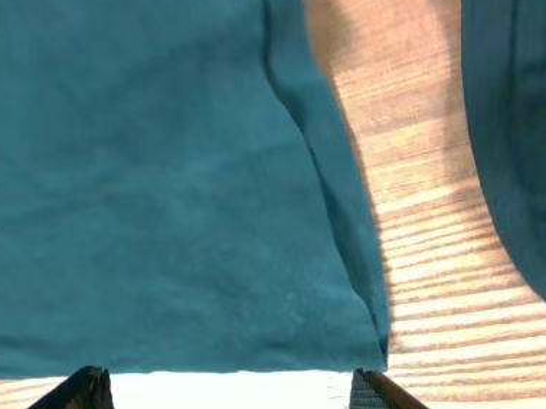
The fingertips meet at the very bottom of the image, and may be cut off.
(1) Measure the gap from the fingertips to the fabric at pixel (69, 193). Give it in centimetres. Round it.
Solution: 17 centimeters
